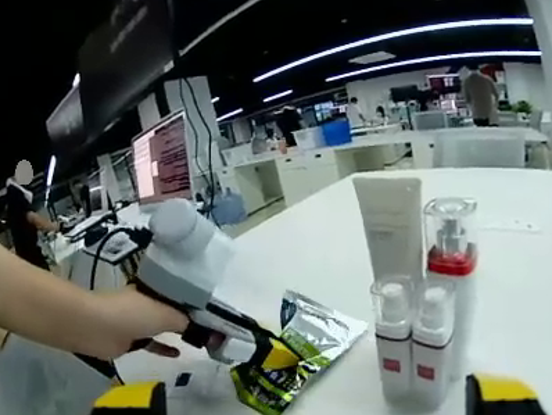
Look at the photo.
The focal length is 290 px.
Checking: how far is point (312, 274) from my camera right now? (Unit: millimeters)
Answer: 483 mm
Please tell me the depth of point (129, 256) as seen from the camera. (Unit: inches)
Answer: 20.9 in
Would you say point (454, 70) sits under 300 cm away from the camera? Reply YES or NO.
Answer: NO
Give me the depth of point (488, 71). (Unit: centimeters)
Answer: 390.3 cm
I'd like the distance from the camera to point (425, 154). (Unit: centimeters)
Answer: 213.6 cm
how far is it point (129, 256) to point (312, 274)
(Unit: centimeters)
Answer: 36.5 cm
